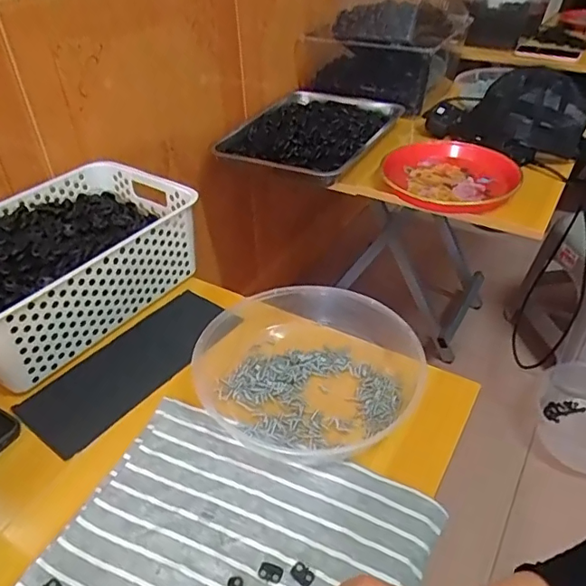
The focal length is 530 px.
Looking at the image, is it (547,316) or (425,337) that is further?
(547,316)

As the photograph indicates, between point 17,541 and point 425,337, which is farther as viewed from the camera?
point 425,337

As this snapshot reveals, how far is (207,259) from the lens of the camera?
1.165m

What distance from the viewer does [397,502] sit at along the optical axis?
0.452m

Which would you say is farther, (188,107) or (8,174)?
(188,107)

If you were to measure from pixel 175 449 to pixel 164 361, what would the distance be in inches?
13.18

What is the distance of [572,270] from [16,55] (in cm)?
107.9

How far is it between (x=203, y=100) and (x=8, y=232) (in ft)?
1.710

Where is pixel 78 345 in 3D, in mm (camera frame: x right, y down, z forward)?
(-240, 59, 594)

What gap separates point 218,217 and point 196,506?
0.870m

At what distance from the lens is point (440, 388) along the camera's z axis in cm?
57.5

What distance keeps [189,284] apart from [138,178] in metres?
0.163

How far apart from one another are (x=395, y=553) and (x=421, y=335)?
891 mm

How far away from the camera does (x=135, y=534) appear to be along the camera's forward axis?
0.437 m

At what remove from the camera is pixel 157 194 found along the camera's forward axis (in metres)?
0.707

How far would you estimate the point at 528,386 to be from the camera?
3.887 ft

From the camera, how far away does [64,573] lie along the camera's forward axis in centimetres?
41.4

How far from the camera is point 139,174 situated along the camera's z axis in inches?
28.18

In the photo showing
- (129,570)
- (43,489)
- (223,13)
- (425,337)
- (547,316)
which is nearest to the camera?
(129,570)

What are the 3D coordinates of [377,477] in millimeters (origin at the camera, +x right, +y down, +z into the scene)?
(75, 163, 469)

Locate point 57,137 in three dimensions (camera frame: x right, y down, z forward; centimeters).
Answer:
(-32.7, -21.5, 73.7)

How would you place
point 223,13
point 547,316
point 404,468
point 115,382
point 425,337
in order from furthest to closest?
point 547,316 → point 425,337 → point 223,13 → point 115,382 → point 404,468

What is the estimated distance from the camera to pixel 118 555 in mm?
425
